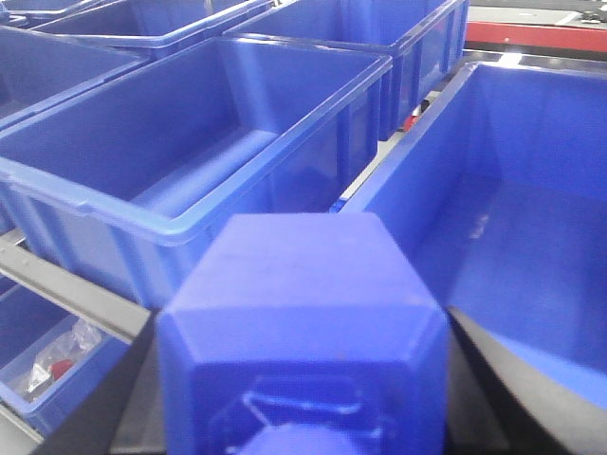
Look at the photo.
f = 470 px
Tell me the distance from the viewpoint to pixel (557,101). (Unit: mm) Answer in JSON. -> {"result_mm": 611}
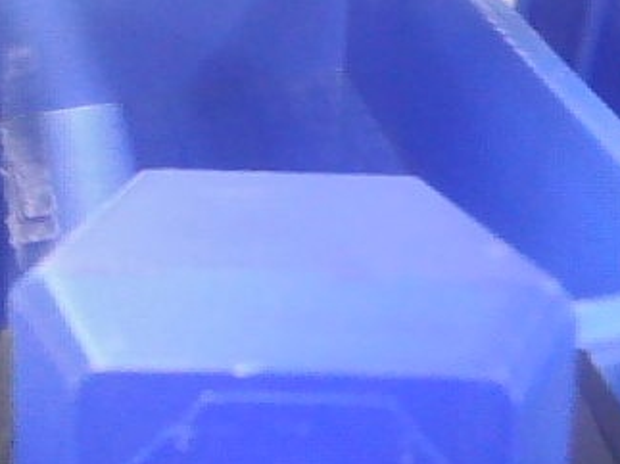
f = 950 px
Tell me the distance from the viewpoint to pixel (452,6). (Unit: mm) Answer in JSON. -> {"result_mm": 553}
